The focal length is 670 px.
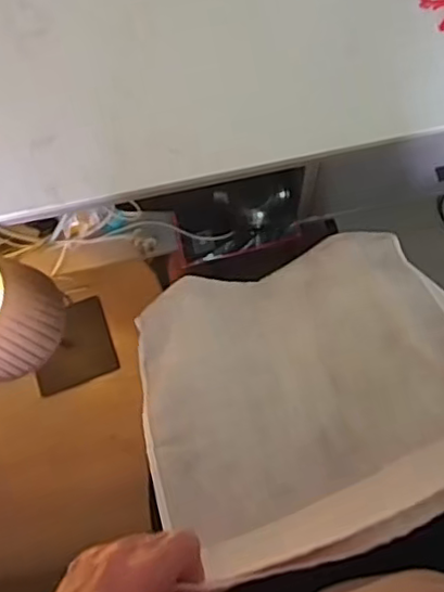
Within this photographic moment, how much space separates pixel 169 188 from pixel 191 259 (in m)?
0.267

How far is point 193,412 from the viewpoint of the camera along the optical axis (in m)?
0.654

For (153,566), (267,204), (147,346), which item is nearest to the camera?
(153,566)

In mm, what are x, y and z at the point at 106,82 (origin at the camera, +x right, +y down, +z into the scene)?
(-136, -253, 775)

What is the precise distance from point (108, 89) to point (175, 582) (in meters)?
0.532

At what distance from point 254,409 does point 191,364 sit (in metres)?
0.076

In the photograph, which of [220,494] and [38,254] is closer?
[220,494]

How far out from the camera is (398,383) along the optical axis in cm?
62.5

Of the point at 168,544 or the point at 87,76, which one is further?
the point at 87,76

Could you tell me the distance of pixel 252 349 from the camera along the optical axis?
70.1 centimetres

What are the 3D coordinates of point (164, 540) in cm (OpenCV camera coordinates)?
(-3.6, 15.7, 47.0)

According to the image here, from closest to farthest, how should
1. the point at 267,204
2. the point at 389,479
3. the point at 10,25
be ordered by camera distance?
the point at 389,479, the point at 10,25, the point at 267,204

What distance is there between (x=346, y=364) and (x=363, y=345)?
0.083 feet

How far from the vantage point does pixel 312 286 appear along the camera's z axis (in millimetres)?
724

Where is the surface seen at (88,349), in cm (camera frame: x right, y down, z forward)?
(-21.5, 8.2, 114.0)

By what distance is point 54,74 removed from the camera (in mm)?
779

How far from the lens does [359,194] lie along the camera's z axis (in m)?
1.120

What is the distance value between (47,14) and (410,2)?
45.6cm

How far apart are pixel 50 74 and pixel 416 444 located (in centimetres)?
57.2

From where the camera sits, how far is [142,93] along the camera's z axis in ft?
2.515

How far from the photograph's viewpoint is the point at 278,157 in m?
0.737

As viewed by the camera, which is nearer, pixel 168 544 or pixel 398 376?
pixel 168 544

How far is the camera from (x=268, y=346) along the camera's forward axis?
0.707m
